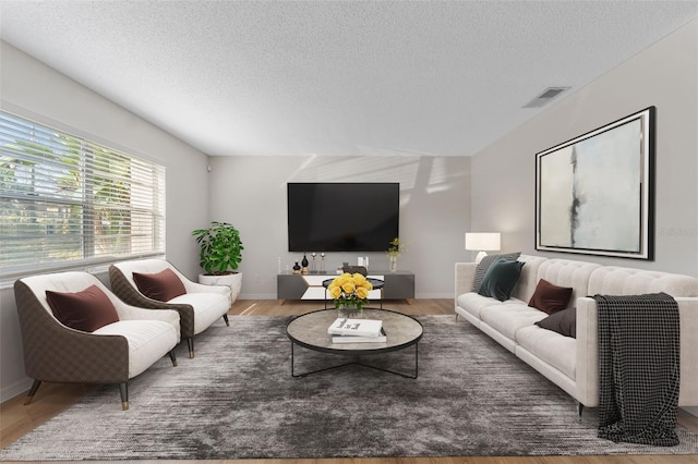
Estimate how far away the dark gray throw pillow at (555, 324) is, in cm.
236.3
